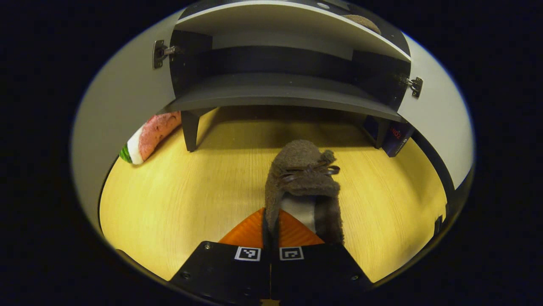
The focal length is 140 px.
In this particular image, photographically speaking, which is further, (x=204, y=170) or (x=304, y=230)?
(x=204, y=170)

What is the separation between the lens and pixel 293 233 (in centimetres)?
8.9

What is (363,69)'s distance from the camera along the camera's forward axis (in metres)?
0.28

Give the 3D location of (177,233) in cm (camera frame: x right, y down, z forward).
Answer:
(-12.7, 12.0, 11.9)

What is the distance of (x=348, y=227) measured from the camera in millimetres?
143

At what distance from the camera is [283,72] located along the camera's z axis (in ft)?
1.14

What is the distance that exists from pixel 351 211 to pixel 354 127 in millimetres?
280

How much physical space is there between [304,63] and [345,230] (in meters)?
0.49

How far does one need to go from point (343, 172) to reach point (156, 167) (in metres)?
0.36

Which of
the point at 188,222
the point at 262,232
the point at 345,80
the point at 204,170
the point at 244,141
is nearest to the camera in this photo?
the point at 262,232

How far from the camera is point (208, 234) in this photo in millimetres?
130

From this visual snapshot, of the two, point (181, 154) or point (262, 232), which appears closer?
point (262, 232)

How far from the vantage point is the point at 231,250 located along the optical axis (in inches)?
2.37

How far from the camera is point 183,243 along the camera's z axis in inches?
4.39

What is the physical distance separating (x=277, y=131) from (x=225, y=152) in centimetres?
12.1

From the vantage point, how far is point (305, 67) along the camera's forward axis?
1.114 feet

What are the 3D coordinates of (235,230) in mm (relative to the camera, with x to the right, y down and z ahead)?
(-30, 70, 92)

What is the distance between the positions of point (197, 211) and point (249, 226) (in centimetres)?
9.8

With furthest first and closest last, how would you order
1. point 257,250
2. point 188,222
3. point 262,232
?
1. point 188,222
2. point 262,232
3. point 257,250

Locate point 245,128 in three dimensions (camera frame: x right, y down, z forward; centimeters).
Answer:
(-5.7, -6.7, 28.9)

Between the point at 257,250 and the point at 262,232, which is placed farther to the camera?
the point at 262,232

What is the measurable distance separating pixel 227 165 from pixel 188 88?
0.18 meters

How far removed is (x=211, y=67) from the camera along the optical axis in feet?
0.97
